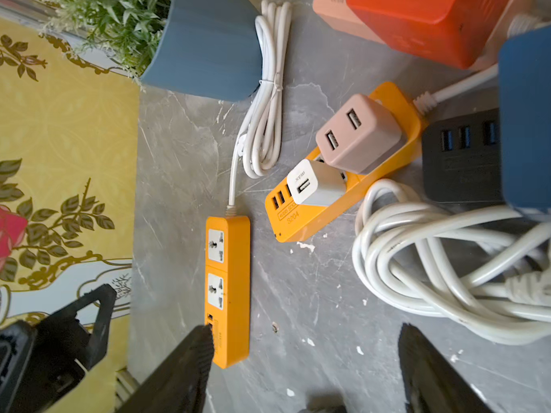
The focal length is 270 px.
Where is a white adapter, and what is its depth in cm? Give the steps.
Pixel: (314, 179)
Opposite edges: (286, 180), (345, 186)
Span in pixels = sqrt((345 - 286)^2 + (186 - 180)^2) = 59 px
Physical span: about 4.6 cm
Depth = focal length * physical span / span in pixels = 270 * 4.6 / 59 = 21.1 cm
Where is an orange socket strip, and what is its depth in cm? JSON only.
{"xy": [298, 221], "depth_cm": 24.0}
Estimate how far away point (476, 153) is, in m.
0.15
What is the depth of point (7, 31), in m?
0.50
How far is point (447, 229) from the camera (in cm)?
15.3
